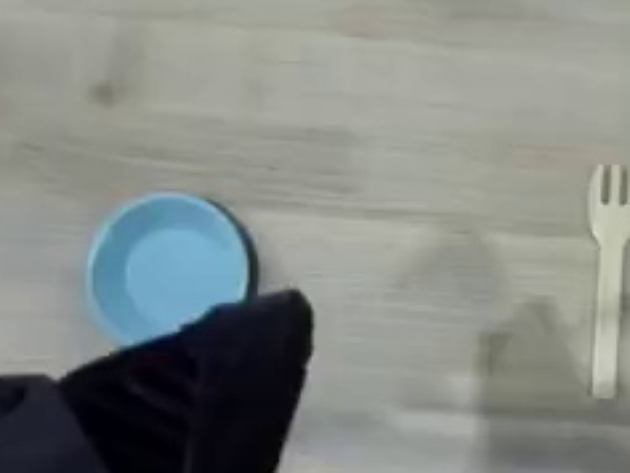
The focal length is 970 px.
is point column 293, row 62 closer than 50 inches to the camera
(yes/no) Yes.
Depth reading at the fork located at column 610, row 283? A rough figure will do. 18 inches.
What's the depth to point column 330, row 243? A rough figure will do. 19 inches.
